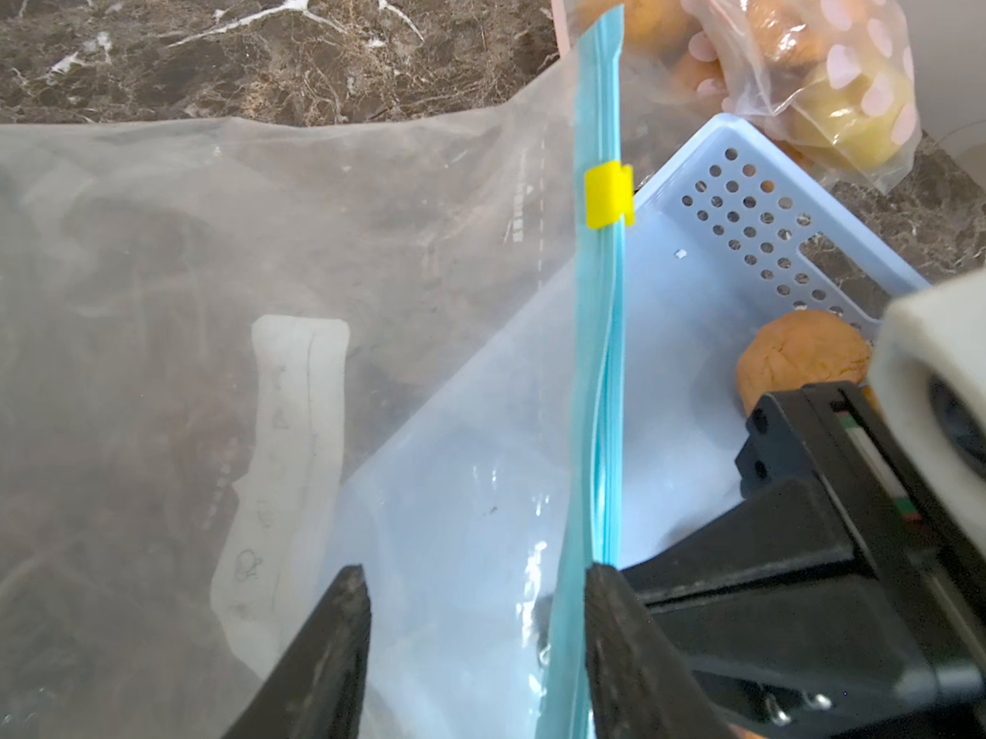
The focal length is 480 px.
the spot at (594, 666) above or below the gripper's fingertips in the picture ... below
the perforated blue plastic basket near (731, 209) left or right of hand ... right
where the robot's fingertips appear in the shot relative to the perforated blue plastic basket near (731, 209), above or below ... below
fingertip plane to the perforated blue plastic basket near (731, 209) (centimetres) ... 27
